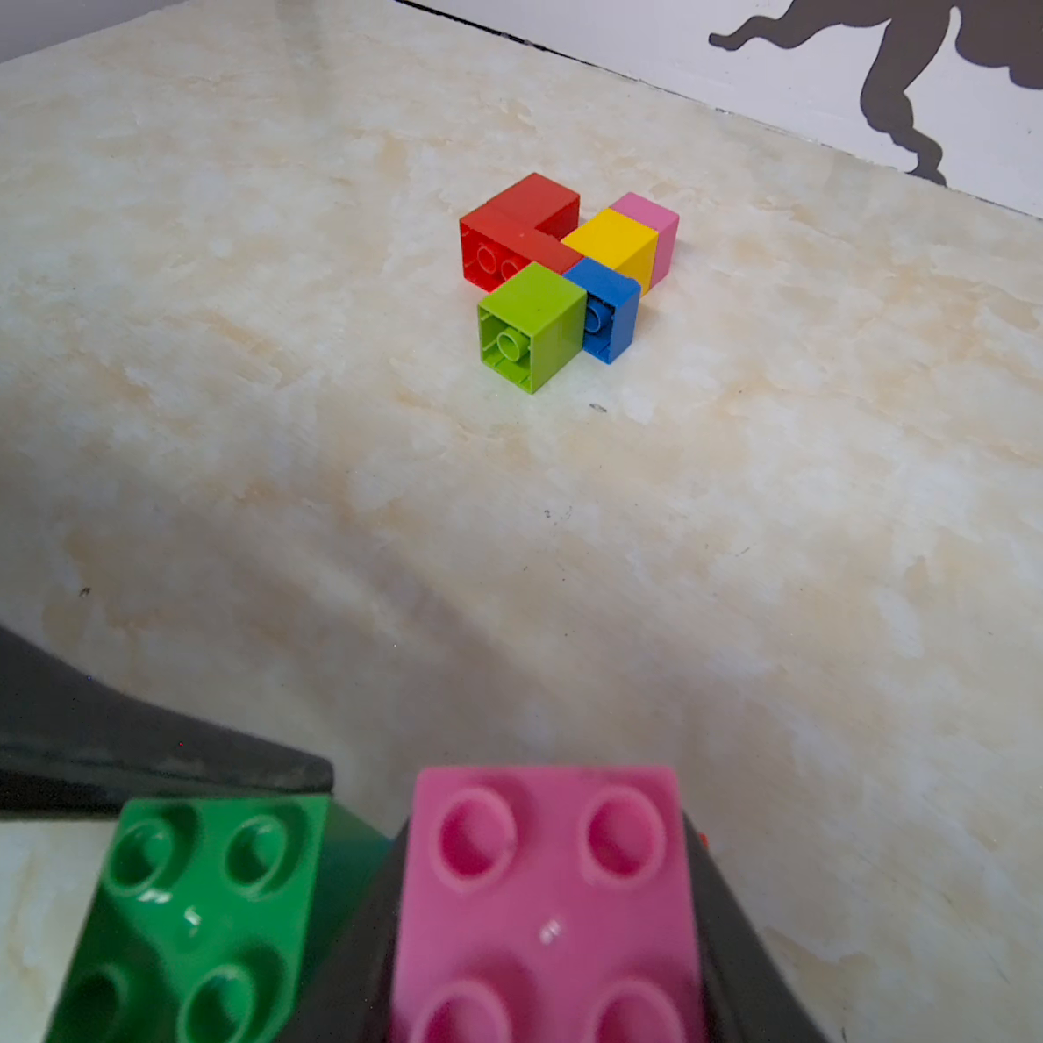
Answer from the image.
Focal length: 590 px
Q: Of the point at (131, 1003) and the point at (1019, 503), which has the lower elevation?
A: the point at (1019, 503)
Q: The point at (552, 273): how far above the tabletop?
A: about 32mm
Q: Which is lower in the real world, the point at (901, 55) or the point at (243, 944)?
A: the point at (901, 55)
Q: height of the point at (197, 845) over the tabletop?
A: about 97mm
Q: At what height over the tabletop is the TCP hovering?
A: about 86mm
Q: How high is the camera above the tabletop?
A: about 192mm
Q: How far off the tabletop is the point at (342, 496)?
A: about 0mm
